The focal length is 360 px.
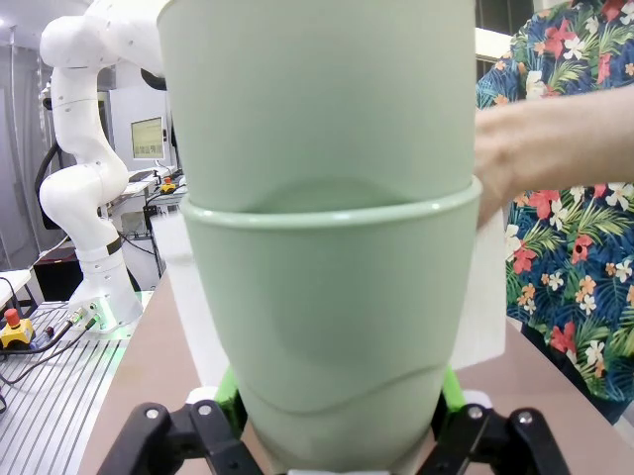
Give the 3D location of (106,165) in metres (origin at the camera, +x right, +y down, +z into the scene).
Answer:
(-0.475, -0.193, 0.689)

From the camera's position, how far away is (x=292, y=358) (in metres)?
0.072

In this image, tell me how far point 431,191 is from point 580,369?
0.568 m

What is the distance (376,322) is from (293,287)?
0.018 m

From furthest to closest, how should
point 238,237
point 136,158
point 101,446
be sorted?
point 136,158, point 101,446, point 238,237

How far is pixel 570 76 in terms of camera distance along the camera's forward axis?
0.396 metres

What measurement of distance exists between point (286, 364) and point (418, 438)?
0.180 ft

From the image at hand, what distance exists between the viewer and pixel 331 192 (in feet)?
0.188

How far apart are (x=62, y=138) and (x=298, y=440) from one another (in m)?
0.799

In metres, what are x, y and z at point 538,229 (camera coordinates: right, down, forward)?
(0.384, -0.037, 0.528)

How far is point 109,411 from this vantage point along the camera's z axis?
1.192 feet

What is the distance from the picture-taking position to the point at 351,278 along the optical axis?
0.202 ft

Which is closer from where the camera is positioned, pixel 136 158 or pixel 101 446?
pixel 101 446

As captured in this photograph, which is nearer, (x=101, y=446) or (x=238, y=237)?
(x=238, y=237)

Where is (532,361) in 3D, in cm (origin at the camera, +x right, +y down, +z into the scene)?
(29.9, 15.4, 41.0)

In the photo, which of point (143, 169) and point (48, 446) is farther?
point (143, 169)

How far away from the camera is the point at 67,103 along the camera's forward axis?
556mm

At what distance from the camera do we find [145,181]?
2.395 metres

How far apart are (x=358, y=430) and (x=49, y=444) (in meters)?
0.655

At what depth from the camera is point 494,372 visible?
40.6cm

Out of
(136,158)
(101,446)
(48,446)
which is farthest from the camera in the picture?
(136,158)

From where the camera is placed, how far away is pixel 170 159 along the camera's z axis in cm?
300.2

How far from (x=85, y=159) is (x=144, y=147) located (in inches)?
102.96
